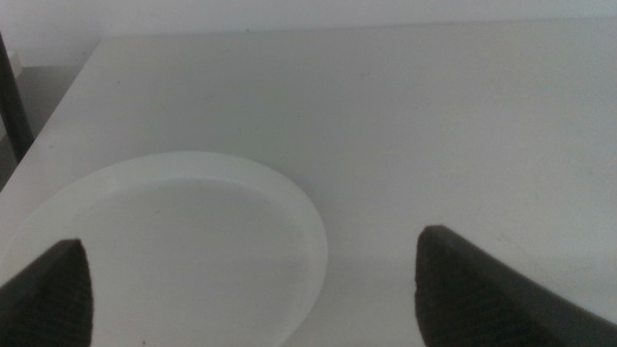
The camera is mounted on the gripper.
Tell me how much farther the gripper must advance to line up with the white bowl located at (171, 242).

Approximately 192 millimeters

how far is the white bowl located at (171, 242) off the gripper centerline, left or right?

Left: 47 millimeters

